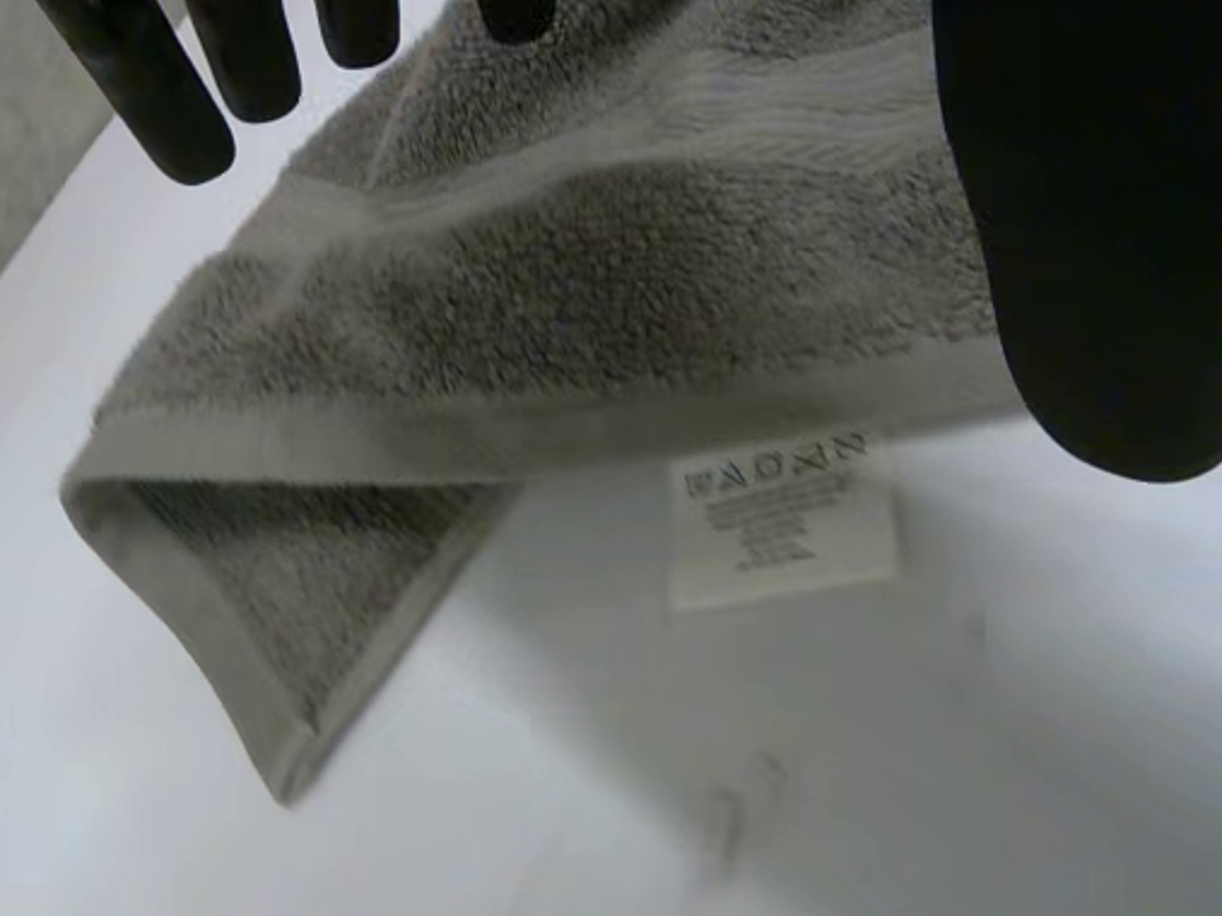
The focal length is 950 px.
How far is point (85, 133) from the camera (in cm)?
59.6
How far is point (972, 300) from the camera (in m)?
0.172
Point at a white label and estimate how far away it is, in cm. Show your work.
Pixel: (784, 519)
Edge pixels: (676, 534), (891, 505)
Size in the image = √((891 − 676)² + (534 − 505)²) = 217 px
Real size ≈ 4.3 cm
Depth = focal length × real size ÷ size in the image = 950 × 4.3 ÷ 217 = 18.8 cm
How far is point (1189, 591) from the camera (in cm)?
13.4
